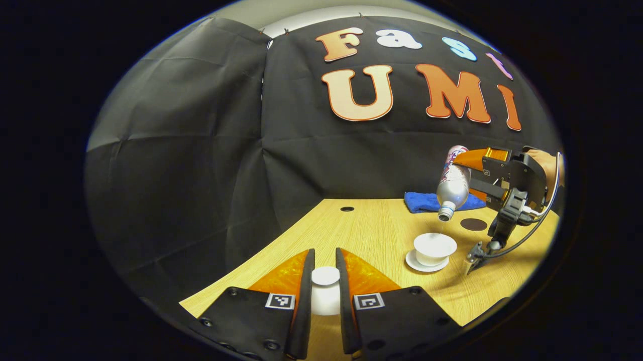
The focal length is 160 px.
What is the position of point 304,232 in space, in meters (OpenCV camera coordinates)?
(-0.051, 0.165, 0.445)

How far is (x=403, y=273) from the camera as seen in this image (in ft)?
0.726

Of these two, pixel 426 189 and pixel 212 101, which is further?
pixel 426 189

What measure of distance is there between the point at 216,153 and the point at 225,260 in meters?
0.434

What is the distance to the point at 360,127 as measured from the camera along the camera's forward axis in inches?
25.15

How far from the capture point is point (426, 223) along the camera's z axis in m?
0.407

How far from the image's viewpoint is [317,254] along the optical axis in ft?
1.049

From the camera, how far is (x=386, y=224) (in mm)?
456

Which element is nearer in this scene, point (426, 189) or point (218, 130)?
point (218, 130)

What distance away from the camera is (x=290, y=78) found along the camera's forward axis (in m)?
0.640

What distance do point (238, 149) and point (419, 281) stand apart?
700 mm

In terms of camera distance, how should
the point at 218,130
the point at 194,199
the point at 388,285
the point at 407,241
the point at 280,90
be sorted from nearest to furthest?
the point at 388,285 < the point at 407,241 < the point at 194,199 < the point at 218,130 < the point at 280,90

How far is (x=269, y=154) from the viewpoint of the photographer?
71.4 centimetres

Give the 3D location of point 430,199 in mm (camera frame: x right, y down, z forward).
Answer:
(431, 76, 530)

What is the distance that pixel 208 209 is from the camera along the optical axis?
415 millimetres

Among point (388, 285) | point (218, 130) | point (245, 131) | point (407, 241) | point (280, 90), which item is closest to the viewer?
point (388, 285)

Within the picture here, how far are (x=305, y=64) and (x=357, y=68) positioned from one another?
0.277m

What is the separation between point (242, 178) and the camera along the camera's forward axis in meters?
0.579

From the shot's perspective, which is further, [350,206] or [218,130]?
[350,206]

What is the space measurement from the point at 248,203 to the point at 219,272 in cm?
34.2

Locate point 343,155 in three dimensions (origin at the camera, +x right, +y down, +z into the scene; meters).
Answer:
(0.094, -0.135, 0.699)

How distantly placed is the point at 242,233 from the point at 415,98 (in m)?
0.943

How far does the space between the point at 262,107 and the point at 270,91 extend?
0.106m
